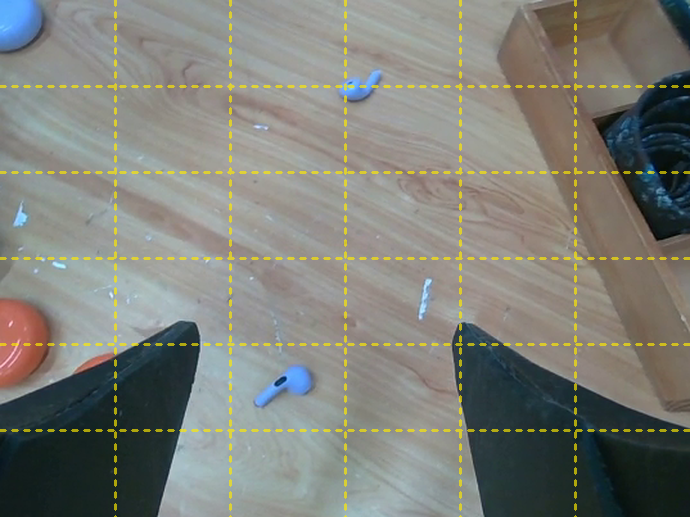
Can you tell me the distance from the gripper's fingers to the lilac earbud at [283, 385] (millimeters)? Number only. 132
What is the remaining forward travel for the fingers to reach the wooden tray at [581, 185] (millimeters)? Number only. 156
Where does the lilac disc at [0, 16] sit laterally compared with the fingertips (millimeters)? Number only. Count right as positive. -224
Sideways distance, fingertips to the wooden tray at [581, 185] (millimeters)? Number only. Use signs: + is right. 151
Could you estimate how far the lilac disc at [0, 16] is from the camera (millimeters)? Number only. 329
